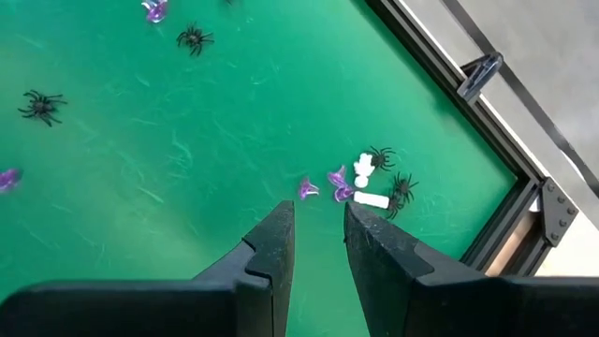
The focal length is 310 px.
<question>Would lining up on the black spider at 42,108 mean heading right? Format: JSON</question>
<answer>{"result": false}</answer>
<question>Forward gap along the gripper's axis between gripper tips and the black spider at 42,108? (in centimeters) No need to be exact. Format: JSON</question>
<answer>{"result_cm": 16}</answer>
